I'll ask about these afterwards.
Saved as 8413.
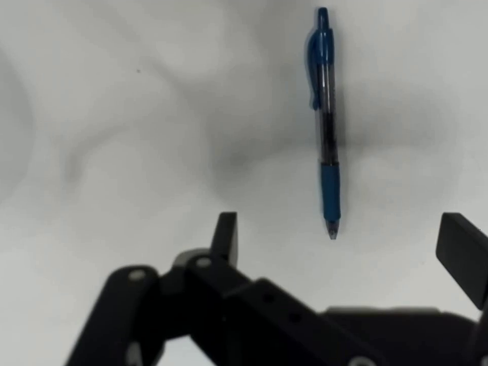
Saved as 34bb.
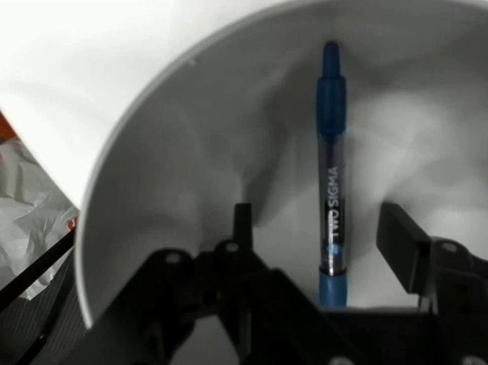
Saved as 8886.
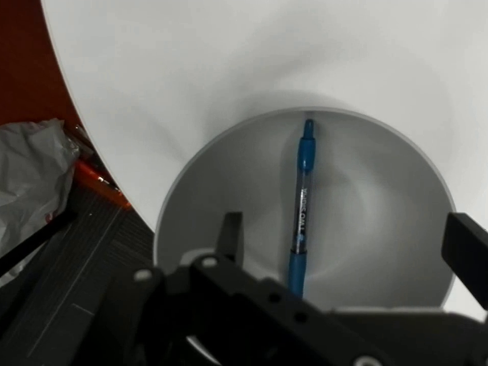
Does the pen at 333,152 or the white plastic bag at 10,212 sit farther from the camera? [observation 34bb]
The white plastic bag, it's more distant.

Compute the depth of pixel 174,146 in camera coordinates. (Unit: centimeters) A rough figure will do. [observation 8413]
I'd estimate 24 cm.

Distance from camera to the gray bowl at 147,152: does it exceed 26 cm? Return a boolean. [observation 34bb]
False

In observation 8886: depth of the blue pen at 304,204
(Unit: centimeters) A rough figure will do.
Close to 24 cm.

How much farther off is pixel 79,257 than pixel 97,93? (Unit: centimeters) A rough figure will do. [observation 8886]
90 cm more distance.

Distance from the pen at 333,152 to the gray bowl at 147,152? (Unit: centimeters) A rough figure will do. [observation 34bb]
Around 7 cm.

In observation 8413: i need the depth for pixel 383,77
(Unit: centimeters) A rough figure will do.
About 22 cm from the camera.

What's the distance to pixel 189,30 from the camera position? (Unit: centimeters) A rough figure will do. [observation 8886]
Roughly 24 cm.

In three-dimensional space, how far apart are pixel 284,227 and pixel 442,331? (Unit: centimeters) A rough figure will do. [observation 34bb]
Straight line: 10 cm.

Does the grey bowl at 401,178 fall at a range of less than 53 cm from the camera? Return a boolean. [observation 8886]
True

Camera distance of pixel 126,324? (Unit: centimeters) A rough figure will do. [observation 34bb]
9 cm from the camera.

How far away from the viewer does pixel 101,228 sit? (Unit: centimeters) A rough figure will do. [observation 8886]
111 cm from the camera.

